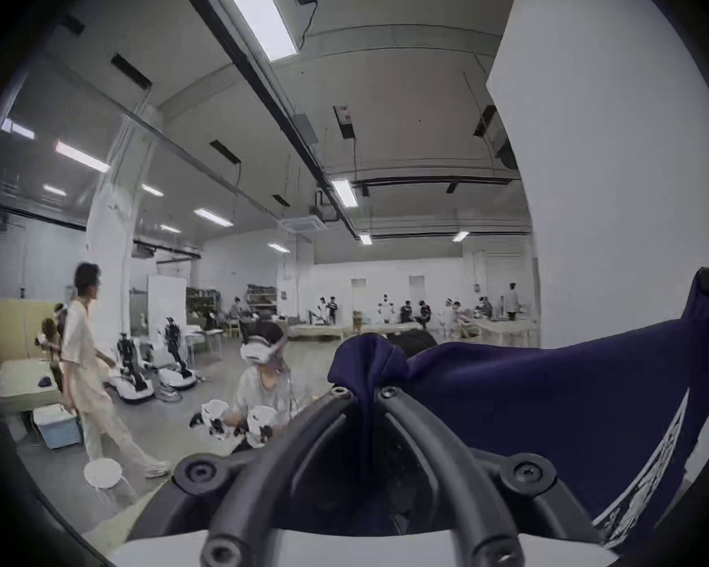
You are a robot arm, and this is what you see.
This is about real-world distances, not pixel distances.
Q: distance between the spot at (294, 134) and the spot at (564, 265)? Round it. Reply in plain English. Going straight from the spot at (294, 134) to the spot at (564, 265) covers 328 cm.
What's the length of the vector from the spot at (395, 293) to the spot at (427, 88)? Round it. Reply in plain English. Between the spot at (395, 293) and the spot at (427, 88), the distance is 666 cm.
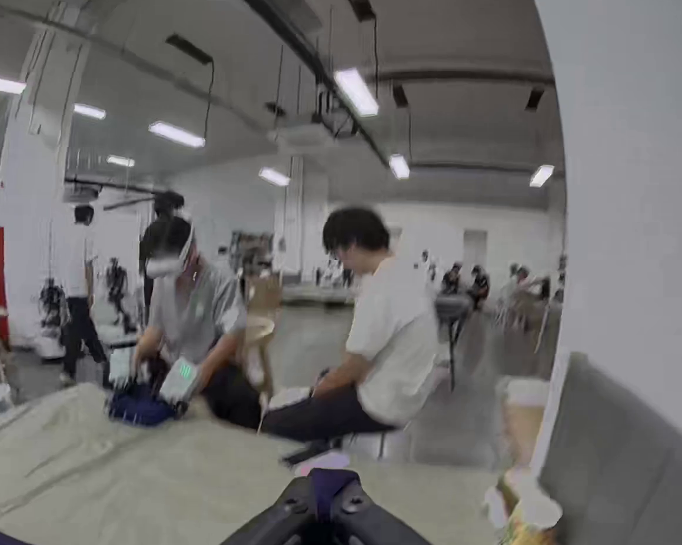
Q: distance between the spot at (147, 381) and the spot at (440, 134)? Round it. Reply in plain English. Going straight from the spot at (147, 381) to the spot at (440, 134) covers 937 cm.
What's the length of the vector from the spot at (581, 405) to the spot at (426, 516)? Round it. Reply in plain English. Between the spot at (581, 405) and the spot at (426, 516), the distance is 45 cm.
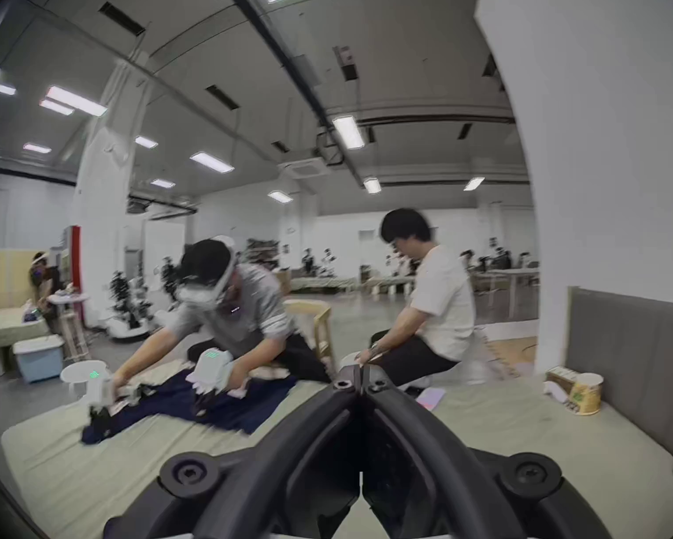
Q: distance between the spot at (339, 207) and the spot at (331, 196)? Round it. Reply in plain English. Going straight from the spot at (339, 207) to the spot at (331, 196) covers 53 cm.
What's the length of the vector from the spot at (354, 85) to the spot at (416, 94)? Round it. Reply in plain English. Between the spot at (354, 85) and the spot at (416, 94), the distance is 161 cm.
